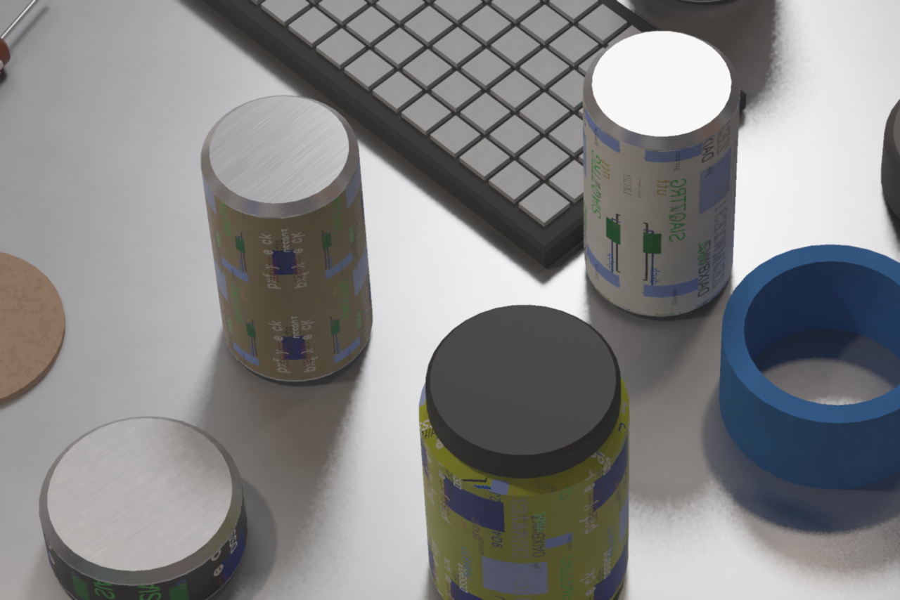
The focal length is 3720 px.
depth from camera for pixel (253,287)
[m] A rough figure will do. Format: JSON Answer: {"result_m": 1.6}
Checking: how far is the can at (288,237) from my camera right now? [m] A rough figure will do. Format: JSON Answer: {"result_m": 1.5}
depth of pixel (207,159)
[m] A rough figure will do. Format: JSON Answer: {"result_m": 1.5}
Range to the jar at (525,459)? [m] A rough figure will do. Format: JSON Answer: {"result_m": 1.4}
Depth estimate for pixel (332,274), please. [m] A rough figure will do. Format: JSON Answer: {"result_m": 1.6}
